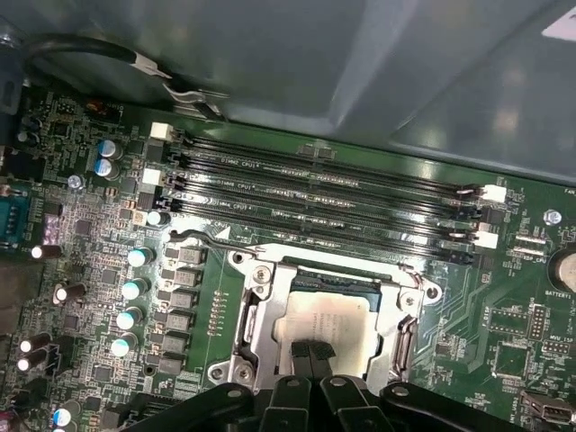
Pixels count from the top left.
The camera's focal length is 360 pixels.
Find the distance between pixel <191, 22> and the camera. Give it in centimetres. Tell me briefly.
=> In camera coordinates, pixel <191, 22> has a depth of 9.7 cm.
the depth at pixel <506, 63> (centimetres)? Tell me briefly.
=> Seen from the camera, pixel <506, 63> lies at a depth of 8.2 cm.
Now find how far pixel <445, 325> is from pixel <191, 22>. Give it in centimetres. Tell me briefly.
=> Straight-line distance, pixel <191, 22> to pixel <445, 325>: 16.5 cm.
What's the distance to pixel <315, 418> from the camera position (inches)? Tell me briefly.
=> Looking through the camera, pixel <315, 418> is about 4.3 in away.
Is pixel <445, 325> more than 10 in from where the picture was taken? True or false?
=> false
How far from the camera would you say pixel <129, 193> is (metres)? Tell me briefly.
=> Pixel <129, 193> has a depth from the camera of 0.169 m.
